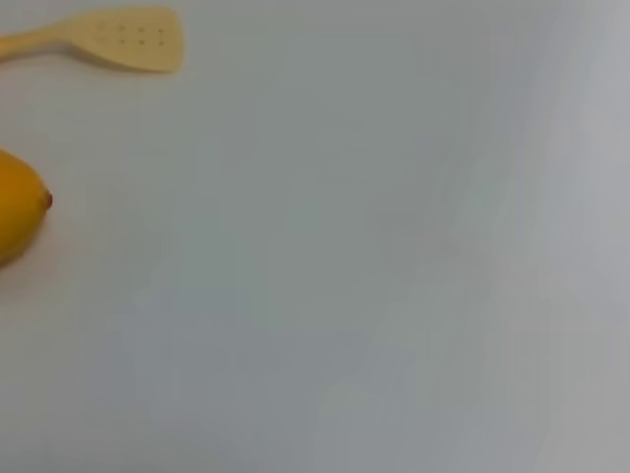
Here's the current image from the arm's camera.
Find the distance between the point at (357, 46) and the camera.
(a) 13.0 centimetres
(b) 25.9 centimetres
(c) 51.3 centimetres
(c) 51.3 centimetres
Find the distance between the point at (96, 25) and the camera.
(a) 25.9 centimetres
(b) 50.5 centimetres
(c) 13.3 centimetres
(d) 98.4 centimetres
(b) 50.5 centimetres
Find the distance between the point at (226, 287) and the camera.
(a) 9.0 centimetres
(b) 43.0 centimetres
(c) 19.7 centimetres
(b) 43.0 centimetres
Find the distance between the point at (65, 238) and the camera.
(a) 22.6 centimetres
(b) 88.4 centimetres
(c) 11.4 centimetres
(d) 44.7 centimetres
(d) 44.7 centimetres
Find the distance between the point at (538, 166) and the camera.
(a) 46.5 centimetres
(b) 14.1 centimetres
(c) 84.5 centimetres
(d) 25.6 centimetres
(a) 46.5 centimetres
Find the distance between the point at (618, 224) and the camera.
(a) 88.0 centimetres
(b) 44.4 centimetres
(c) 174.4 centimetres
(b) 44.4 centimetres
